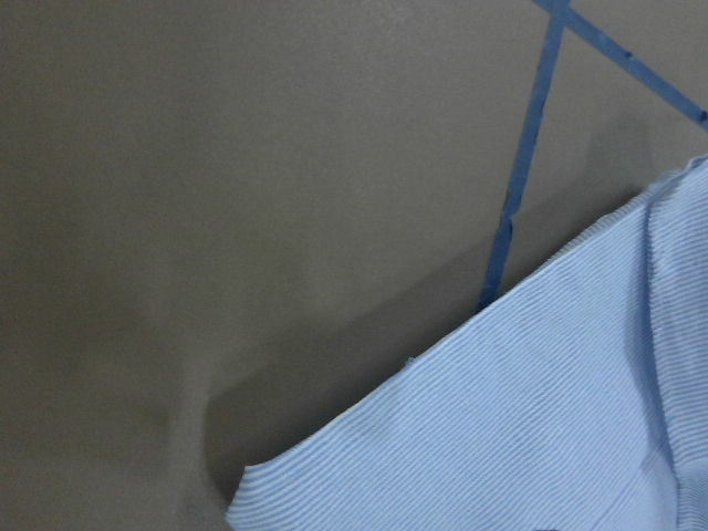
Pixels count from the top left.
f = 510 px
Which of these two is further from the camera: point 241,198, point 545,19? -> Point 545,19
Depth-wise, which is further back, point 124,239 or point 688,362? -> Point 688,362
What's the distance between point 545,19 and point 241,198? -> 0.165 m
i need the depth for point 361,474 -> 0.178 m
Can you tell how far point 268,393 is from the camera? -> 0.183 m
In the actual world, point 124,239 is how far from point 688,362? -> 0.264 m
Measure how far point 394,68 and point 361,474 are from each other. -> 0.151 m
What is the depth value of point 394,68? -> 0.199 m
